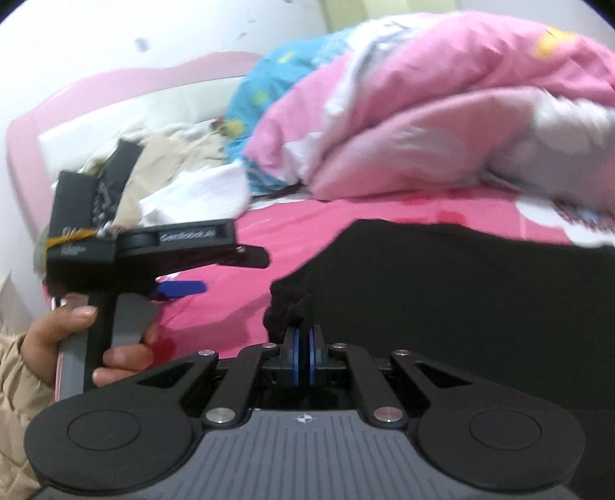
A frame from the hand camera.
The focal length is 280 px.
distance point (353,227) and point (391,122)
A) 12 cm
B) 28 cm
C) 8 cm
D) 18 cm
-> D
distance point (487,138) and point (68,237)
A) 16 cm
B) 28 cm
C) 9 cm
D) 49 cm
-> D
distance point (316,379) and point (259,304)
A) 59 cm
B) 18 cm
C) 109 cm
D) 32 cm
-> B
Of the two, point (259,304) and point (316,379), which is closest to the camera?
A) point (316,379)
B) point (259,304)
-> A
